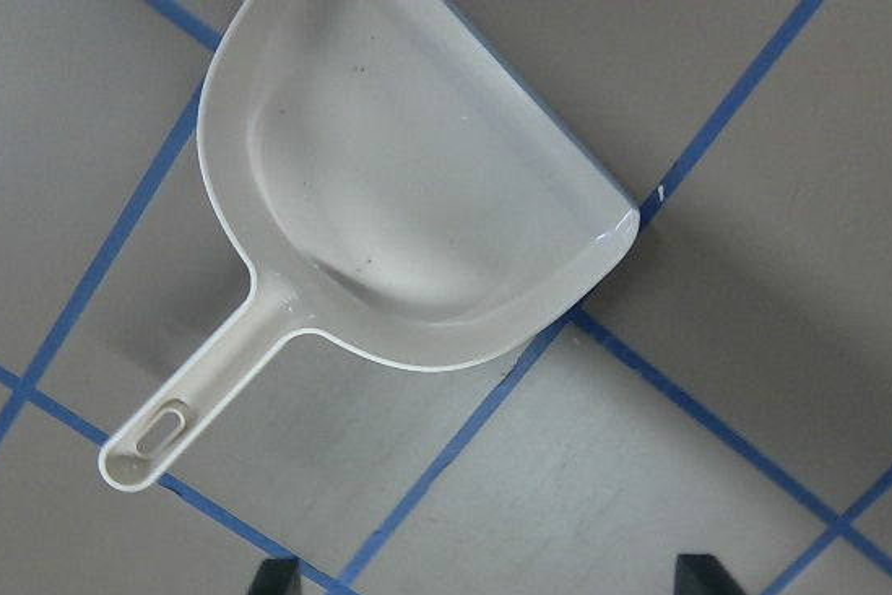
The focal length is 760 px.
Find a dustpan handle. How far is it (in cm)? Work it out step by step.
Pixel: (252, 334)
Edges: (110, 484), (292, 294)
Size in pixels = √((292 - 110)² + (484 - 294)²) = 263 px
Real size ≈ 14.1 cm
Depth = focal length × real size / size in pixels = 760 × 14.1 / 263 = 40.7 cm
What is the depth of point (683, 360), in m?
0.457
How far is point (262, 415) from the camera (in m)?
0.466
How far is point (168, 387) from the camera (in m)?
0.382
